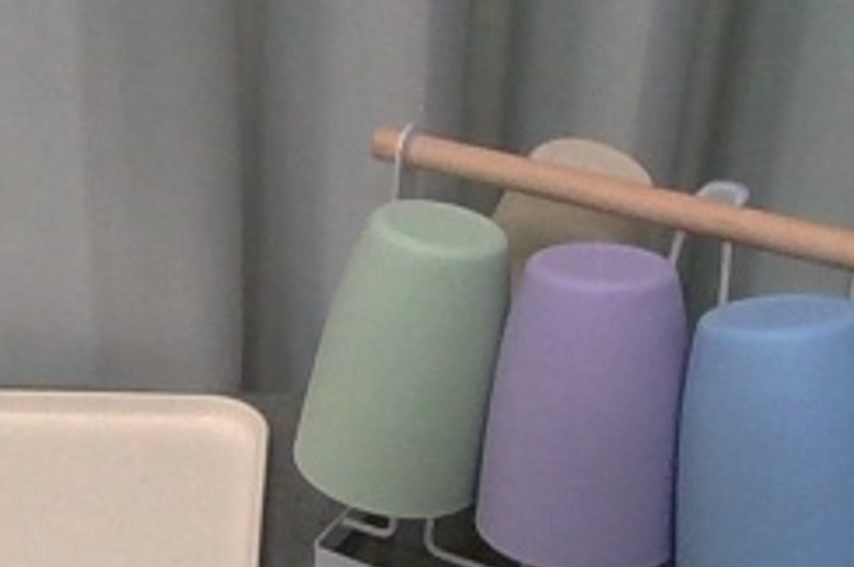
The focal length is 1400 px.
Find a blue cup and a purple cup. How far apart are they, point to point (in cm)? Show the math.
Blue cup: at (792, 565), depth: about 45.4 cm
Purple cup: at (582, 414), depth: about 48.3 cm
Difference in the image plane: about 7.9 cm
Depth difference = 48.3 - 45.4 = 2.9 cm
Distance = sqrt(difference in the image plane^2 + depth difference^2) = sqrt(7.9^2 + 2.9^2) = 8.4 cm
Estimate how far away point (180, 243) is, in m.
0.71
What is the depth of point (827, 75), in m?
0.65
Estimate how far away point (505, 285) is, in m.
0.51
